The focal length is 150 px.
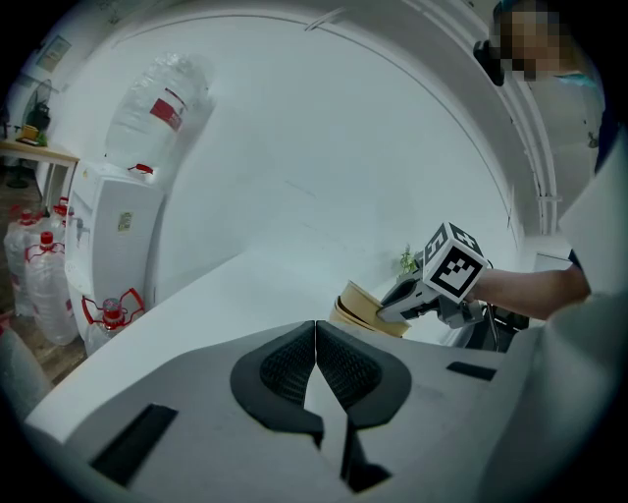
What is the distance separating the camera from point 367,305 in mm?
266

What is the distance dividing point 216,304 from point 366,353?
22.7 cm

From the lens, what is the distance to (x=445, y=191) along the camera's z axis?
0.658m

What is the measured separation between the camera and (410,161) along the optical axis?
59.4 cm

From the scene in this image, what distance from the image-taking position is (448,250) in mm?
138

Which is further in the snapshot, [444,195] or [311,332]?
[444,195]

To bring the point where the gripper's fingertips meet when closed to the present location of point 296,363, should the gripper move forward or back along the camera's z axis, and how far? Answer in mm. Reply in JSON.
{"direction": "back", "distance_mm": 30}

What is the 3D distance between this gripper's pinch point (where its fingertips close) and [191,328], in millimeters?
160

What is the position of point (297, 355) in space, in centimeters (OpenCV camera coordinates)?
(-1.0, 6.7, 8.3)

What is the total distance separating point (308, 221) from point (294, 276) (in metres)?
0.215

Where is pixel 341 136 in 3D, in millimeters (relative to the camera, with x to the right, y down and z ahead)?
(118, -477, 526)

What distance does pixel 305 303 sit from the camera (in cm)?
36.6

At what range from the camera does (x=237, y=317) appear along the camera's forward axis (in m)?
0.200

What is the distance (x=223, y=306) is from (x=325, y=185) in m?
0.519

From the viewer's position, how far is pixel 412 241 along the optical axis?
0.658m

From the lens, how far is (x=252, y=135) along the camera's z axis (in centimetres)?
47.1

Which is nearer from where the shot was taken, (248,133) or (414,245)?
(248,133)

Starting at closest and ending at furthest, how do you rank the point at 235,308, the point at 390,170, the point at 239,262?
the point at 235,308
the point at 239,262
the point at 390,170

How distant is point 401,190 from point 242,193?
687 millimetres

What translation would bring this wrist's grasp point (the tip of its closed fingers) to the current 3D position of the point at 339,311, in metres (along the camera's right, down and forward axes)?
(0.043, 0.072, 0.175)

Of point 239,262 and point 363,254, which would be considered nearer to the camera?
point 239,262

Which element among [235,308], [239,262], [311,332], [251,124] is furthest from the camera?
[251,124]

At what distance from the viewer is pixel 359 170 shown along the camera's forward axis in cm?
56.1

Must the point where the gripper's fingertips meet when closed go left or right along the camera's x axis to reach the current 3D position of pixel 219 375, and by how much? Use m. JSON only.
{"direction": "left", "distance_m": 0.046}

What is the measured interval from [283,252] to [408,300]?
45.2 centimetres

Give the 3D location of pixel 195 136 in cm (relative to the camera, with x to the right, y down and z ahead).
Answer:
(-49.1, -47.5, 42.6)

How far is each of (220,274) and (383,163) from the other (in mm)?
732
